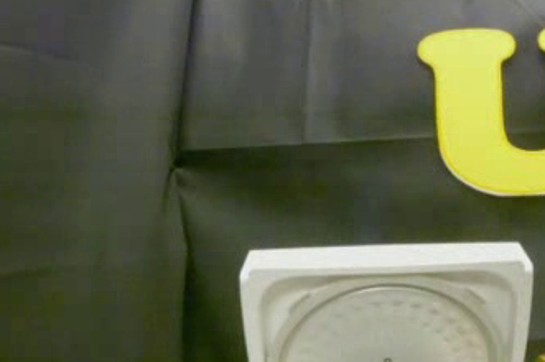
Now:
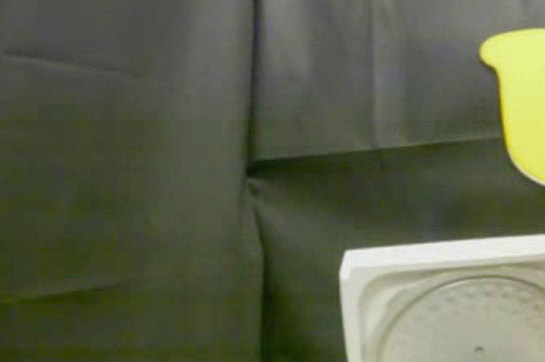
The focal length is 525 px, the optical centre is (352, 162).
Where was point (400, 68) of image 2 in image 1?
[336, 62]
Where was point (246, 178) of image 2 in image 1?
[173, 168]
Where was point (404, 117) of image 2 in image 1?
[335, 113]
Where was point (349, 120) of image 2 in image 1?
[280, 114]
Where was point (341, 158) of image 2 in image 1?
[270, 152]
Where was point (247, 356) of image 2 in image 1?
[168, 352]
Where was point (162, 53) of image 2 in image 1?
[95, 38]
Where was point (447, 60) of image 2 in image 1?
[383, 56]
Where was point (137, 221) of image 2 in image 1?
[59, 209]
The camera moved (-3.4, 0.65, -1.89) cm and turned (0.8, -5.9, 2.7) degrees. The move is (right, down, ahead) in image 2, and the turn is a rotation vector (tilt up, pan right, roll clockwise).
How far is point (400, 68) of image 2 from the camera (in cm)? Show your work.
Same point in image 1: (336, 62)
Lens distortion: too large to triangulate
Depth by eye ≈ 106.2 cm
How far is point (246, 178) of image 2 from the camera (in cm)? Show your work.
Same point in image 1: (173, 168)
Lens distortion: too large to triangulate
Depth by eye ≈ 113.2 cm
